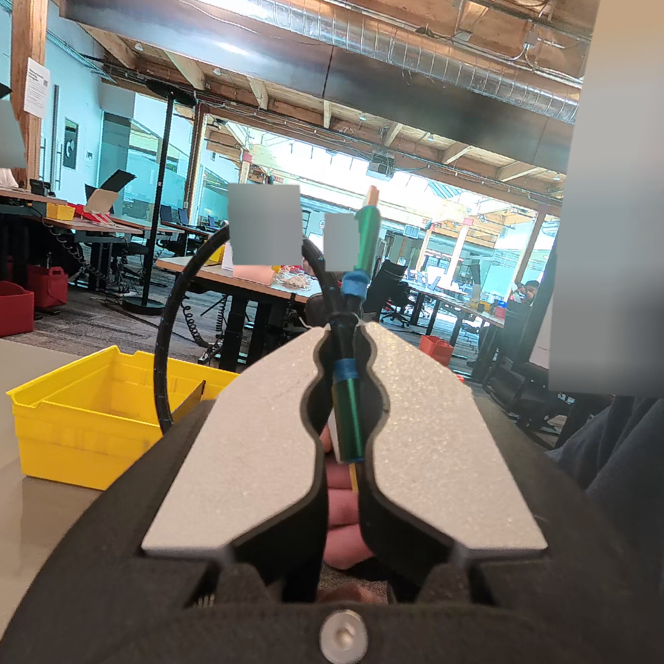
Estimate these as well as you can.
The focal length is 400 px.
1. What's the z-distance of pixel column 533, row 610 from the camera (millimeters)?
around 51 millimeters
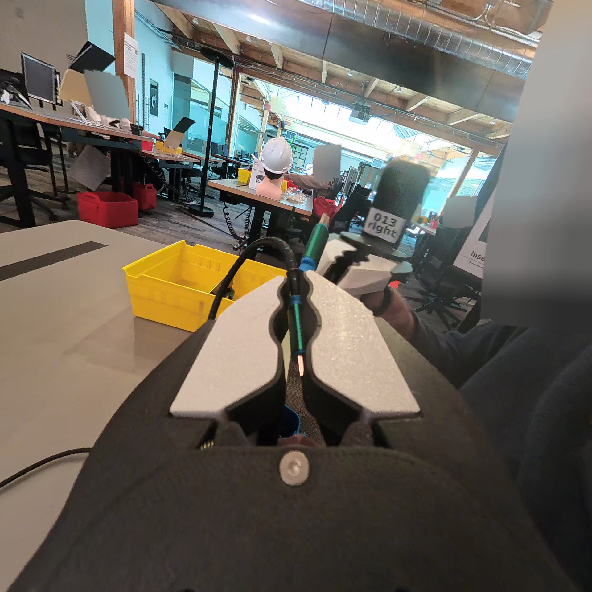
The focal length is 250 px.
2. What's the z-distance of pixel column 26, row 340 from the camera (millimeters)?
around 377 millimeters
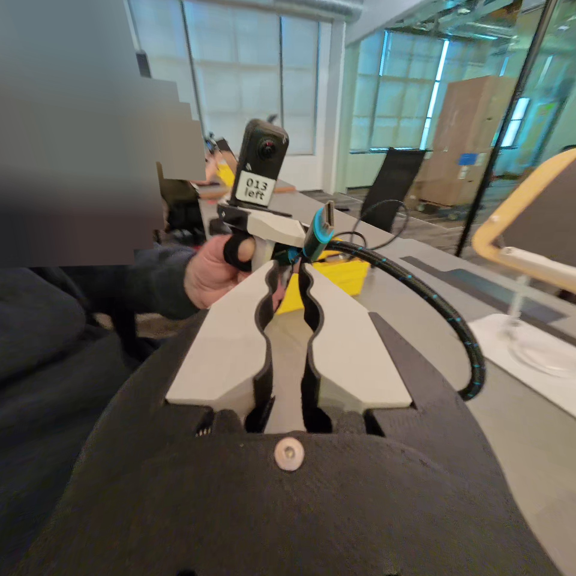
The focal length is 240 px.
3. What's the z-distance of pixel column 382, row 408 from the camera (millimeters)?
around 62 millimeters
